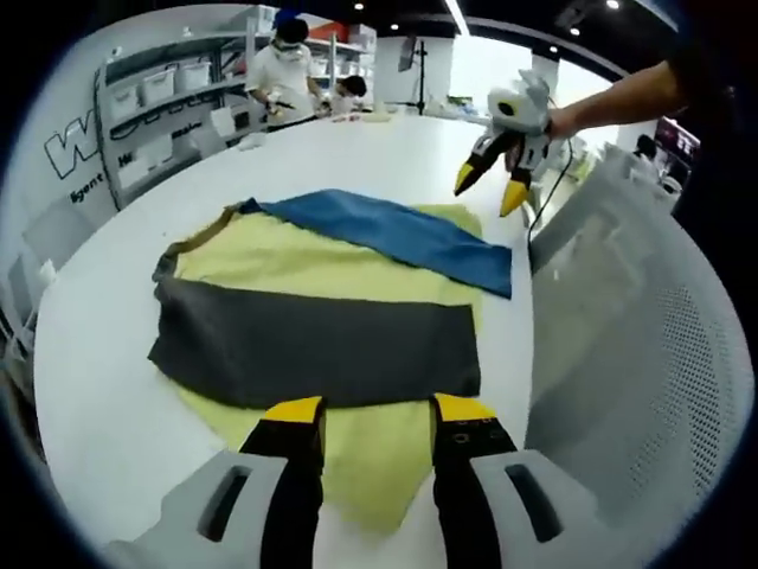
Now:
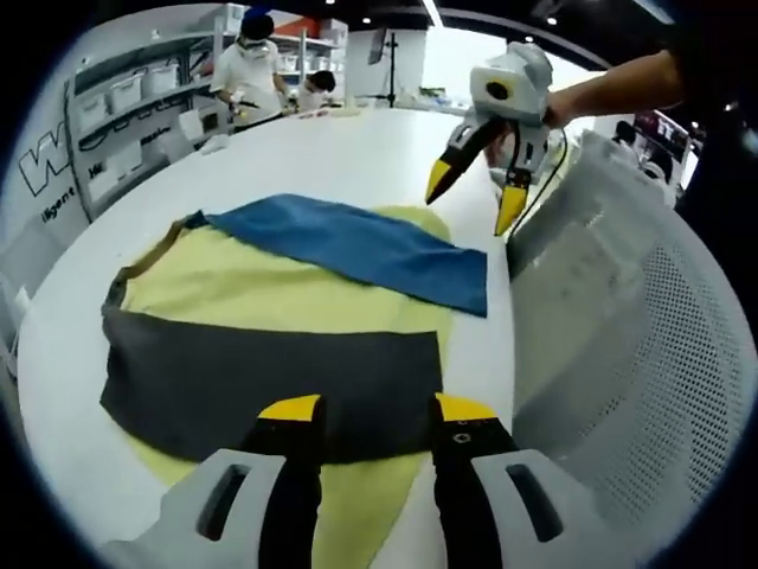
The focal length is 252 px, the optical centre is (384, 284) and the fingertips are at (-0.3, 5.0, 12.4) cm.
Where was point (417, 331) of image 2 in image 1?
[456, 304]
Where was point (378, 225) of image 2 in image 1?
[422, 221]
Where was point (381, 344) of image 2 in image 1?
[427, 312]
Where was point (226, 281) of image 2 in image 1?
[286, 258]
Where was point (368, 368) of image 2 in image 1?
[418, 329]
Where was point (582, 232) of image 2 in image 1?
[593, 237]
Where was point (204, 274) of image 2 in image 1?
[264, 251]
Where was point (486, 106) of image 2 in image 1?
[499, 121]
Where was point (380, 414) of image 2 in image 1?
[427, 365]
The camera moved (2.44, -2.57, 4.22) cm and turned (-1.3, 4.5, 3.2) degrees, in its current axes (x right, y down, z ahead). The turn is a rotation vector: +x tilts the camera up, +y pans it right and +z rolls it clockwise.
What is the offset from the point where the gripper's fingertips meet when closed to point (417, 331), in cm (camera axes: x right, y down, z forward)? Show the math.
In image 1: (456, 304)
Lens distortion: small
Corrected for the turn = (456, 304) rotated by (1.3, -4.5, -3.2) degrees = (436, 295)
Parallax in y = 295 - 331 = -36 px
Pixels from centre = 295 - 284 = 11 px
Depth = (focal length · move down - pixels from centre · move ahead) / parallax = (252 · (-2.57) - 11 · 4.22) / (-36) = (-647.64 - 46.42) / (-36) = -694.06 / (-36) = 19.3 cm
Right of the camera = (x - centre x) · depth / focal length = (417 - 384) · 19.3 / 252 = 2.5 cm
Down from the camera = (y - centre y) · depth / focal length = (331 - 284) · 19.3 / 252 = 3.6 cm
Offset = (right, down, depth) - fingertips = (2.5, 3.6, 19.3) - (-0.3, 5.0, 12.4) = (2.8, -1.4, 6.9) cm
Between the fingers? no
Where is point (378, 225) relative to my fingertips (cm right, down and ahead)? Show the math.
In image 1: (422, 221)
Lens distortion: small
Corrected for the turn = (422, 221) rotated by (1.3, -4.5, -3.2) degrees = (398, 214)
Parallax in x = 398 - 378 = 20 px
Pixels from centre = 398 - 384 = 14 px
Depth = (focal length · move right - pixels from centre · move ahead) / parallax = (252 · 2.44 - 14 · 4.22) / 20 = (614.88 - 59.08) / 20 = 555.8 / 20 = 27.8 cm
Right of the camera = (x - centre x) · depth / focal length = (378 - 384) · 27.8 / 252 = -0.7 cm
Down from the camera = (y - centre y) · depth / focal length = (225 - 284) · 27.8 / 252 = -6.5 cm
Offset = (right, down, depth) - fingertips = (-0.7, -6.5, 27.8) - (-0.3, 5.0, 12.4) = (-0.4, -11.5, 15.4) cm
Between the fingers? no
